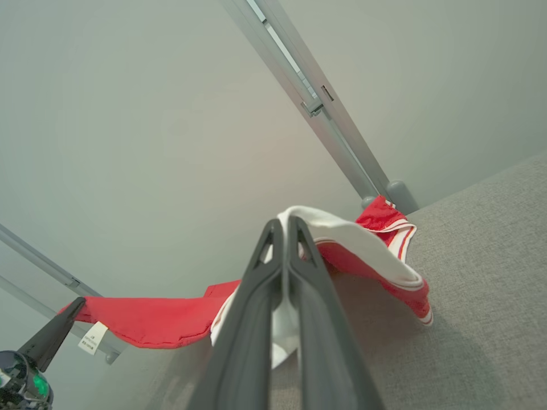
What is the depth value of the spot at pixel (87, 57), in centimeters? About 55.7 cm from the camera.
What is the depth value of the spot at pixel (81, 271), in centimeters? About 95.7 cm from the camera.
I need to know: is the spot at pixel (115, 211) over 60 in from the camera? No
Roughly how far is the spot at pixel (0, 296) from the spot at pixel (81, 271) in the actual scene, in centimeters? I get 21.8 cm.
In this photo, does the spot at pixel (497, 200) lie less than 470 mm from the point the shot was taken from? Yes
